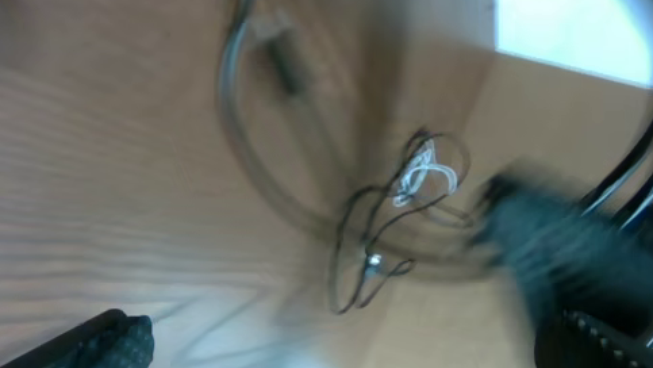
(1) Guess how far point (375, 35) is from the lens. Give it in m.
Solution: Close to 0.397 metres.
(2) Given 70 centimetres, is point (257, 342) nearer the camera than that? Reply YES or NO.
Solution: YES
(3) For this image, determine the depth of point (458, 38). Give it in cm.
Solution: That's 64.5 centimetres.
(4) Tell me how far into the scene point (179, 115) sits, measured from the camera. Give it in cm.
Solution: It's roughly 22.8 centimetres from the lens.
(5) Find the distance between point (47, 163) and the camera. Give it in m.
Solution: Estimated at 0.178 metres.
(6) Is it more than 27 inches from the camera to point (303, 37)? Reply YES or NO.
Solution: NO
